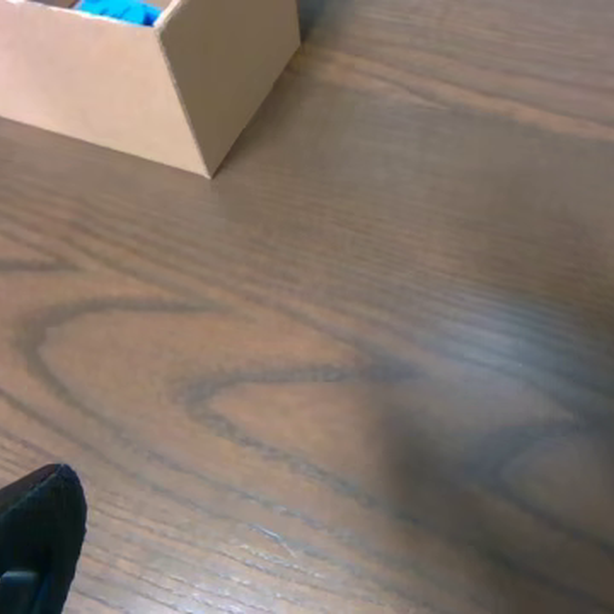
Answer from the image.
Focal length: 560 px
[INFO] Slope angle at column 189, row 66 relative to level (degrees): 90
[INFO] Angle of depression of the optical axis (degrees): 61
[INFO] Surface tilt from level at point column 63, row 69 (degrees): 89
